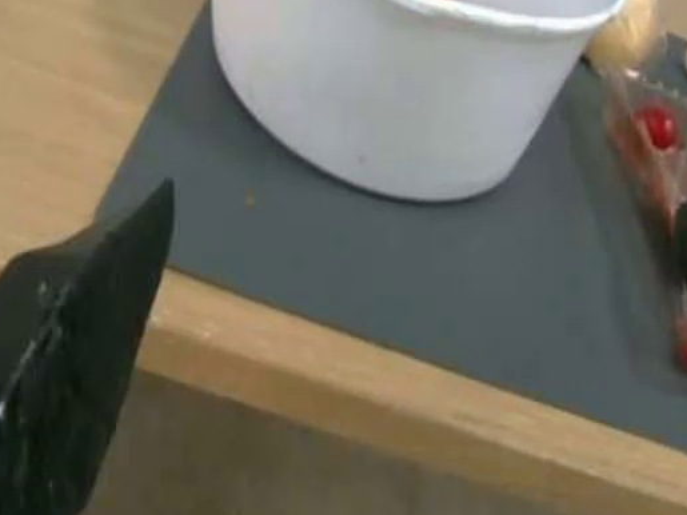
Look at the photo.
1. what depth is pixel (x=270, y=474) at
1113mm
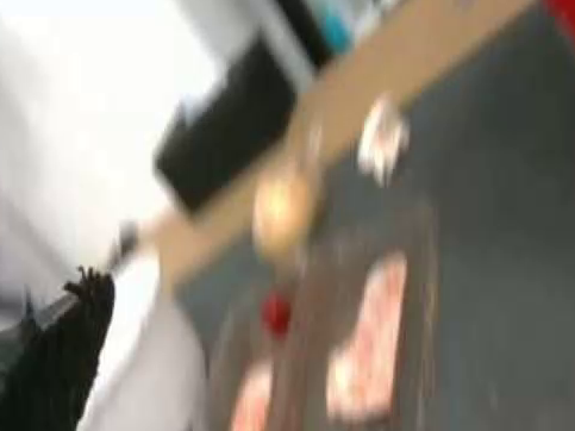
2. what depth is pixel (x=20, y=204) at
1191mm
